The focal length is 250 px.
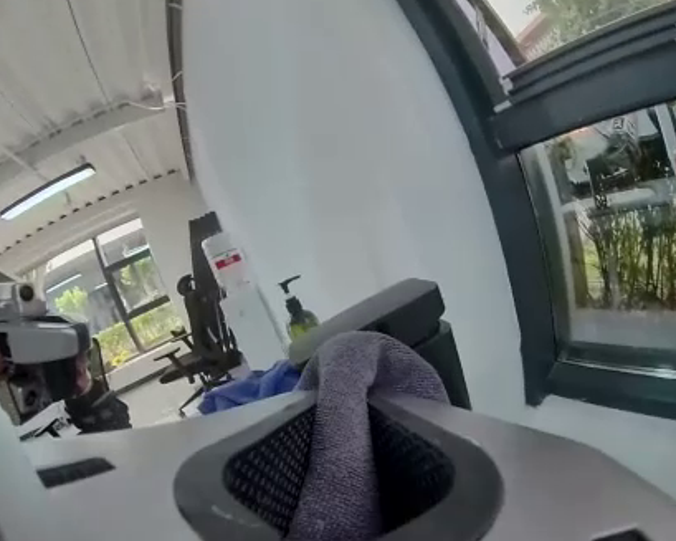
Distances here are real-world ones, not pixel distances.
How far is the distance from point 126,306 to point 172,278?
1.187 meters

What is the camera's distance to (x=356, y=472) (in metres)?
0.078

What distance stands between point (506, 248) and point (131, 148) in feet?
11.839

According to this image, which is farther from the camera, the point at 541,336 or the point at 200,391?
the point at 200,391

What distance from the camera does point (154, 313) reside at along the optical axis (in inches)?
144.08

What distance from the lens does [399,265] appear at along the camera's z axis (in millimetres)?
406

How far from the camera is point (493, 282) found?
0.414 meters

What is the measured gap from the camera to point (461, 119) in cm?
38.4

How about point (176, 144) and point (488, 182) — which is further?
point (176, 144)

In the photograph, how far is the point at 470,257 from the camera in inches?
15.47

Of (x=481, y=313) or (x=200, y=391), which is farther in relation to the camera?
(x=200, y=391)

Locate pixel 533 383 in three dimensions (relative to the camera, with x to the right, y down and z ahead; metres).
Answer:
(0.459, 0.267, 0.469)

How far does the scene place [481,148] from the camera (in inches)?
15.41

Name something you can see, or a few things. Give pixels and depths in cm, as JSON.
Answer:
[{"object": "cloth", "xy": [356, 464], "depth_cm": 8.0}, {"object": "black faucet", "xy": [395, 313], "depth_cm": 13.3}]

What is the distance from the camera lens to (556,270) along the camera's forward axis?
0.481 metres

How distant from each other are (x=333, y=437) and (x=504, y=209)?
49.1cm

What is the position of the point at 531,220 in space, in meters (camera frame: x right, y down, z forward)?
(0.407, -0.104, 0.442)

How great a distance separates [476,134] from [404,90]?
0.159 metres
